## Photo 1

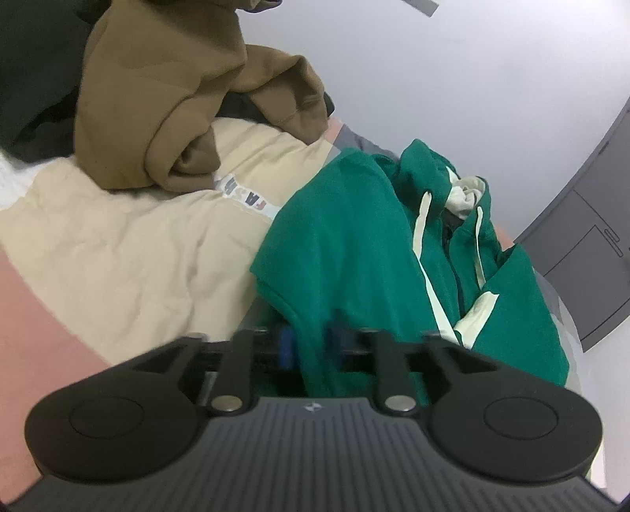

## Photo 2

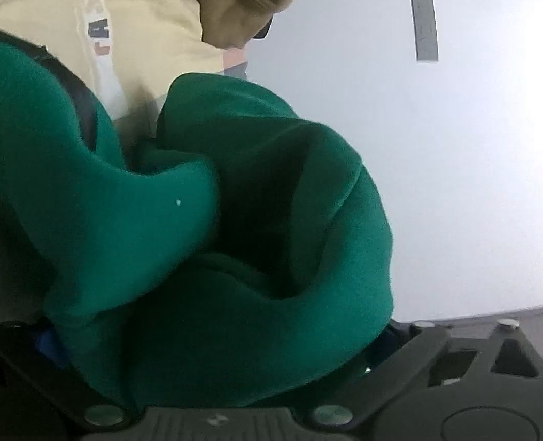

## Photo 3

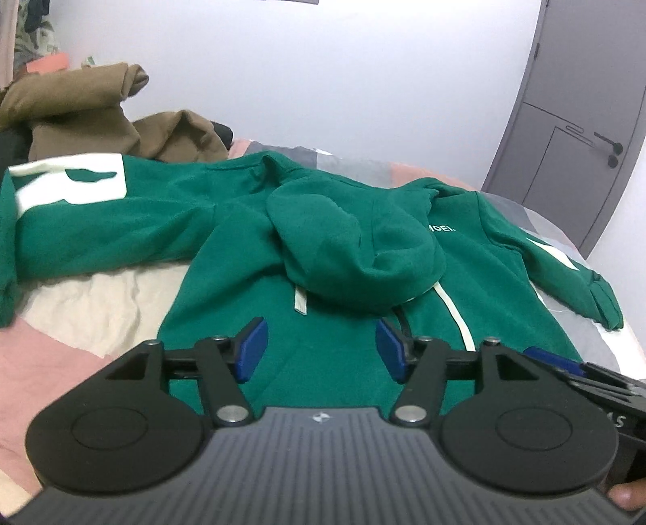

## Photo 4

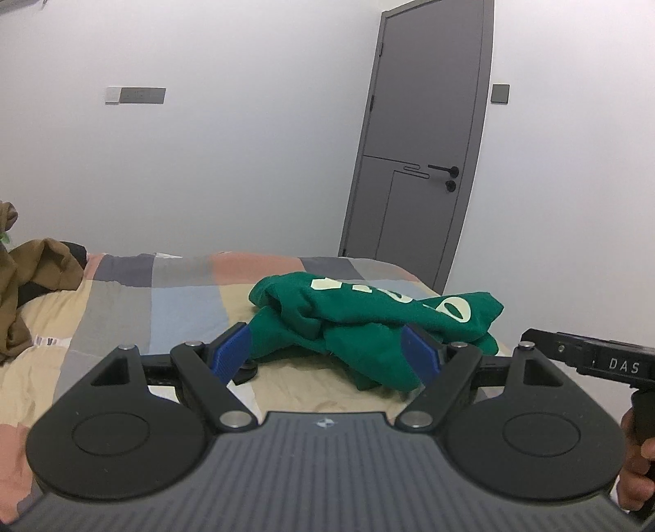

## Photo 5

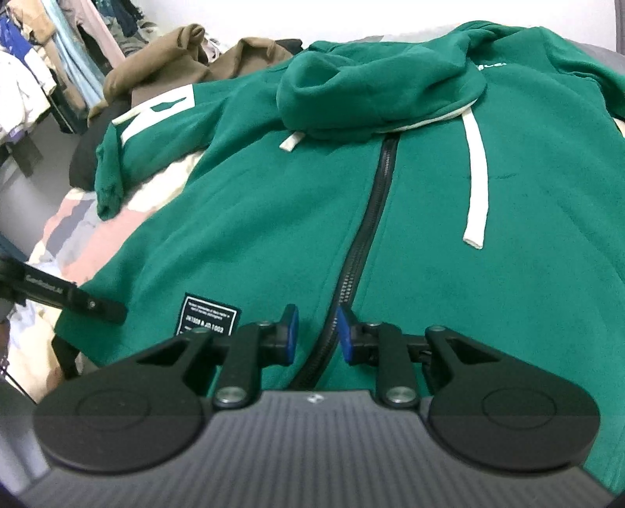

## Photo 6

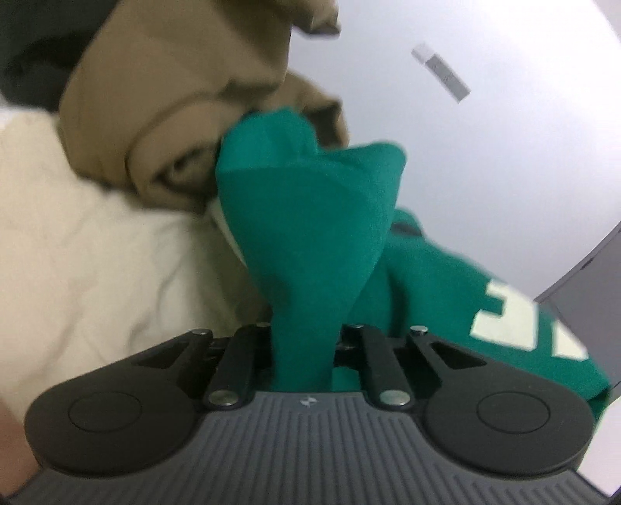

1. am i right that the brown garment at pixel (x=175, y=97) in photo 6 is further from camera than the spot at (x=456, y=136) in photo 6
Nope
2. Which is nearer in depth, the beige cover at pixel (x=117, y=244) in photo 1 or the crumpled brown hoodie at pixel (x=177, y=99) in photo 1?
beige cover
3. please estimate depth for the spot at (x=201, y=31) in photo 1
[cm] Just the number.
26.0
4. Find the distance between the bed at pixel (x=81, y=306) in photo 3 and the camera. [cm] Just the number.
26.4
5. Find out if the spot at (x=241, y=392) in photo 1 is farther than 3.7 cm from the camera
Yep
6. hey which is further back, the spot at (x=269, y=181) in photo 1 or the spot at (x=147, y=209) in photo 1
spot at (x=269, y=181) in photo 1
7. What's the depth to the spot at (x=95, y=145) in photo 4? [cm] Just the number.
123.7
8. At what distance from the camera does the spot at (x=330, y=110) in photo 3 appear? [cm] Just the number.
154.5
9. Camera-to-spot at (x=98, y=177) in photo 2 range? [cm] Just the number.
8.5
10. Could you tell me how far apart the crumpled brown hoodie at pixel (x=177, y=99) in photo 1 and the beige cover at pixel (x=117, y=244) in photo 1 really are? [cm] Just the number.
15.1
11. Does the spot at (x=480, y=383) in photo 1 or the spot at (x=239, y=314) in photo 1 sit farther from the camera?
spot at (x=239, y=314) in photo 1
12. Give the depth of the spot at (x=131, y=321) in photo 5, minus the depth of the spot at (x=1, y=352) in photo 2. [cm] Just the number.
11.8
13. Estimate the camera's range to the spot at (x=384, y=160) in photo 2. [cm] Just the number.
158.4
